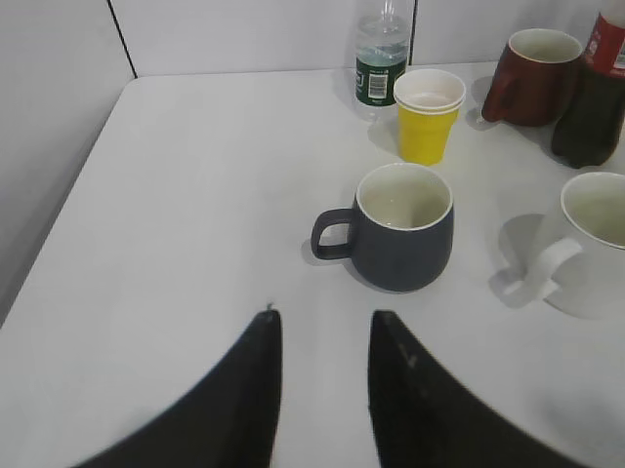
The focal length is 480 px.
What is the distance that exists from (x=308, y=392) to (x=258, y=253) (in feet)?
0.468

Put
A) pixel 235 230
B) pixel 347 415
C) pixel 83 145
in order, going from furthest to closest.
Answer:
1. pixel 83 145
2. pixel 235 230
3. pixel 347 415

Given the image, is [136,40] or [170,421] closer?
[170,421]

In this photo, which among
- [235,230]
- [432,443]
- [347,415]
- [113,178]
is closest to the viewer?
[432,443]

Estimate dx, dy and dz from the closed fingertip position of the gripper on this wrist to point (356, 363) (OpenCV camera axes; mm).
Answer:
(31, 76, 249)

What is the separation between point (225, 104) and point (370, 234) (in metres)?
0.343

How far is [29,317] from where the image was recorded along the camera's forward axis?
0.411 m

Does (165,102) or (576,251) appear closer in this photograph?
(576,251)

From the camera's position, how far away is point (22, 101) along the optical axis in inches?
19.75

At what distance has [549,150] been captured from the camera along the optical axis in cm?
53.7

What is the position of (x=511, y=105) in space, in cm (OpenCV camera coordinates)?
(22.6, -12.7, 55.0)

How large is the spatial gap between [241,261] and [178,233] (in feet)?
0.252

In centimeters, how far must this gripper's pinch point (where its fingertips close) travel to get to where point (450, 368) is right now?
27.4

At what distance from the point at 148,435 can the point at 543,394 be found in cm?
34.9

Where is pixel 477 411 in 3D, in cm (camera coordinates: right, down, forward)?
(2.6, 3.0, 7.5)

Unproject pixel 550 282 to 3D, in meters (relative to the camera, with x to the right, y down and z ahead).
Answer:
(0.184, 0.050, 0.375)

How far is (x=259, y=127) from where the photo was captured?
59.1 centimetres

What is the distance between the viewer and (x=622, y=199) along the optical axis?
0.384m

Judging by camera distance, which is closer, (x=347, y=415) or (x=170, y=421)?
(x=170, y=421)

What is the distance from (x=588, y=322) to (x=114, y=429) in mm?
366

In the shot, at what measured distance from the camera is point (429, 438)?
6.8cm

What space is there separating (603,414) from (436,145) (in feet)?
0.927

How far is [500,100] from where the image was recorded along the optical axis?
532 mm

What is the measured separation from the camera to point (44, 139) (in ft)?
1.766

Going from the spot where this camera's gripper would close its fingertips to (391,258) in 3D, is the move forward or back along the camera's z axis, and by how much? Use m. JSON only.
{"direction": "forward", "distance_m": 0.257}

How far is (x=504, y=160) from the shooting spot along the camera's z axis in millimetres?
529

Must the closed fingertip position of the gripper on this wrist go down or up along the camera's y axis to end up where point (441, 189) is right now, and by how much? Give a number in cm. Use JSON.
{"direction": "up", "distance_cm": 5.8}
